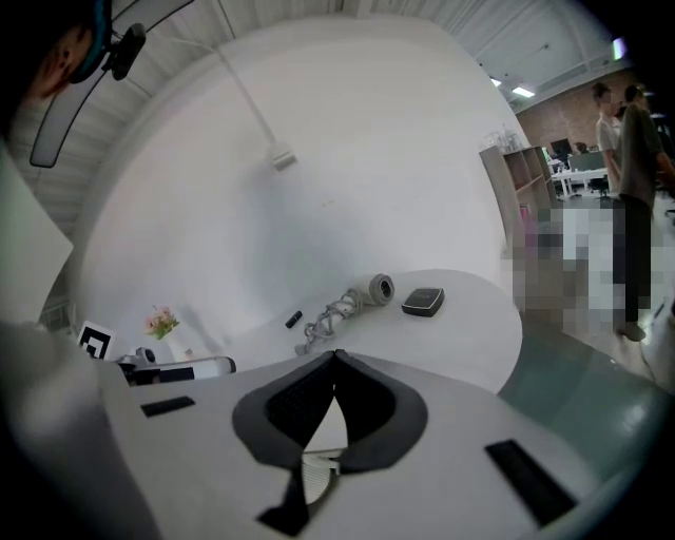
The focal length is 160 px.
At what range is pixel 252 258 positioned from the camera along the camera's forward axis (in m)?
0.60

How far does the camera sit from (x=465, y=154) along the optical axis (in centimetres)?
58.4

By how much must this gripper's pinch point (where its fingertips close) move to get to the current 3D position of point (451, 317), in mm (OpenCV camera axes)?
(195, 20, 116)

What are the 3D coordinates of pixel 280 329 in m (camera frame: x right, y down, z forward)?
(-0.196, 0.196, 0.523)

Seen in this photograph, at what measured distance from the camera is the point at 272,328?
1.842 feet

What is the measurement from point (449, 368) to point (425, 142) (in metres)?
0.88

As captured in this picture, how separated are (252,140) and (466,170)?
3.361ft

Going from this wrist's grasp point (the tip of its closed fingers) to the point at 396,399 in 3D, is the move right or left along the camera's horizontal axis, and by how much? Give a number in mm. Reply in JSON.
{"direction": "right", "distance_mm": 32}

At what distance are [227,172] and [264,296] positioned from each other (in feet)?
1.82

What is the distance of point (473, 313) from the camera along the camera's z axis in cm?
20.2

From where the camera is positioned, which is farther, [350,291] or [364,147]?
[364,147]

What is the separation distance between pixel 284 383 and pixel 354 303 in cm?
30.7

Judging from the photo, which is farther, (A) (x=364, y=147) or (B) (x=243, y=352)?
(A) (x=364, y=147)

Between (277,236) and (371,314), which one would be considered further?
(277,236)

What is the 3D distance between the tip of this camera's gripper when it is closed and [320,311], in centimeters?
41.4

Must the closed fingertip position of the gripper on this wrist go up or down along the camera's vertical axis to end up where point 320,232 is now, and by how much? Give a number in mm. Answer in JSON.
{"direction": "up", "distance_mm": 211}

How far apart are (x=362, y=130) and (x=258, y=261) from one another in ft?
2.30

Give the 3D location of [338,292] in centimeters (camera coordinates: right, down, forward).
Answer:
(0.6, 7.5, 61.4)

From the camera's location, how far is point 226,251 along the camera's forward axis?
0.59 metres

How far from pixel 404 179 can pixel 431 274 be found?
18.07 inches

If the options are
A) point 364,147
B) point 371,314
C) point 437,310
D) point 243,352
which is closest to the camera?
point 437,310

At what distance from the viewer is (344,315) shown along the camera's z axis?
1.137ft

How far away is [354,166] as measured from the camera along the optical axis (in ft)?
1.86

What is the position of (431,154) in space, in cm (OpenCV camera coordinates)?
(44.4, -55.4, 57.7)

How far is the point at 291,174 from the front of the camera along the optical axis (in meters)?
0.56

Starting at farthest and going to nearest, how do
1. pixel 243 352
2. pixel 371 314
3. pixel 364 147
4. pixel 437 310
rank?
pixel 364 147 → pixel 243 352 → pixel 371 314 → pixel 437 310

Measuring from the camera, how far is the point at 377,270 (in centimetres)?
65.0
